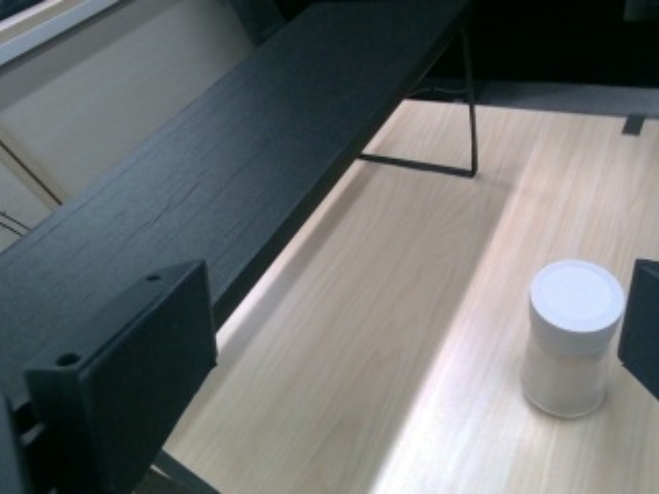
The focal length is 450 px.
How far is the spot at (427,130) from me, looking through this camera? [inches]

28.1 inches

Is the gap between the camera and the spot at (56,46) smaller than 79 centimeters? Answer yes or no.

no

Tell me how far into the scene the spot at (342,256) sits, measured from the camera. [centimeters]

56.8 centimeters

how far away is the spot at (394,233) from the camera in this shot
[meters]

0.571 meters

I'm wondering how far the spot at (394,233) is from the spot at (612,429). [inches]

12.5 inches

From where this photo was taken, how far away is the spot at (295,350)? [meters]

0.488 meters

